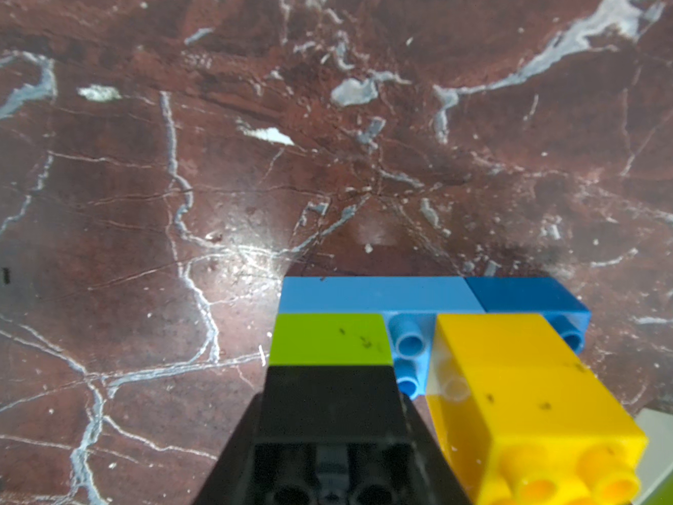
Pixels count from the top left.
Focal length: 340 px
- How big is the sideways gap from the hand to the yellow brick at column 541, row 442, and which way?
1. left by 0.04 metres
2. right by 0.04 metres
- 2
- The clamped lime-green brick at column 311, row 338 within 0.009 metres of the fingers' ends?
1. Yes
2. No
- 2
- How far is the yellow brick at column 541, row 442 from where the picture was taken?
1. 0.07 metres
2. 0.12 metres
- 1
